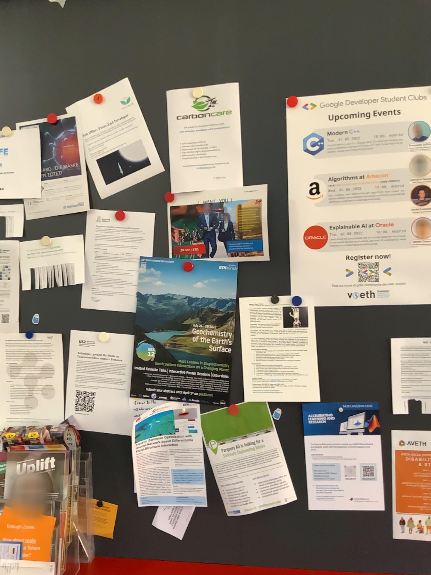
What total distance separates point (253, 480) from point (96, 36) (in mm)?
1371

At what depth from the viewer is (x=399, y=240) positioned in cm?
129

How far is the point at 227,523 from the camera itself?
1367mm

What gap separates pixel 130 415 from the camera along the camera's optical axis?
141 centimetres

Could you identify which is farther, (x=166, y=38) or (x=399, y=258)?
(x=166, y=38)

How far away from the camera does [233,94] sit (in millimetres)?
1357

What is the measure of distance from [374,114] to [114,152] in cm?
74

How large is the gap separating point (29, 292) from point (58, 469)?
20.7 inches

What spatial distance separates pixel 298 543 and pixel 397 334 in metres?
0.65

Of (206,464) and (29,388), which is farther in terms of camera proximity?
(29,388)

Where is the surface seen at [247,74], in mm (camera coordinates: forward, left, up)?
(1355, -92, 586)

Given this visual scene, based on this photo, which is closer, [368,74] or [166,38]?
[368,74]

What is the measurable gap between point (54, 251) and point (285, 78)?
0.84 m

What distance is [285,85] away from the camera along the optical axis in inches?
52.8

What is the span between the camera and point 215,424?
137cm

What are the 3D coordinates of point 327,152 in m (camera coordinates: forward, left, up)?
(1.32, -0.31, 0.35)

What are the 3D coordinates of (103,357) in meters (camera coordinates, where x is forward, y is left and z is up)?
(1.43, 0.33, -0.23)

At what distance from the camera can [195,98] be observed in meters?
1.38

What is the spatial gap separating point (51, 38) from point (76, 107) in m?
0.23

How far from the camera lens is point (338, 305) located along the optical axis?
132 cm

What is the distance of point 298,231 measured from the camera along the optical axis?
4.37 ft
